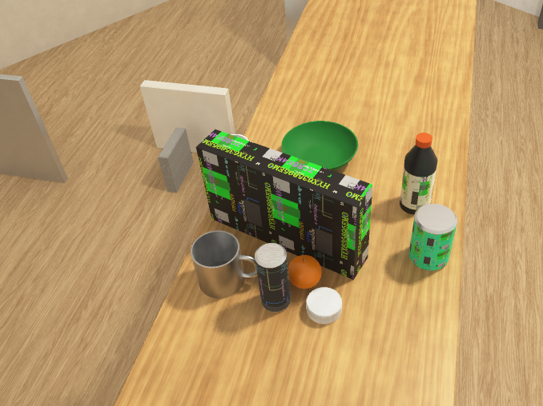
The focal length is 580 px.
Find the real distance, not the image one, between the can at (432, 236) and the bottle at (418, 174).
Roughly 0.15 m
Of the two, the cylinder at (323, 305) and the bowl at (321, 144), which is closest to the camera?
The cylinder
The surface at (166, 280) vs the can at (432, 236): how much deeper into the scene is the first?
Roughly 1.29 m
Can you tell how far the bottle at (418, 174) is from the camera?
Roughly 1.08 m
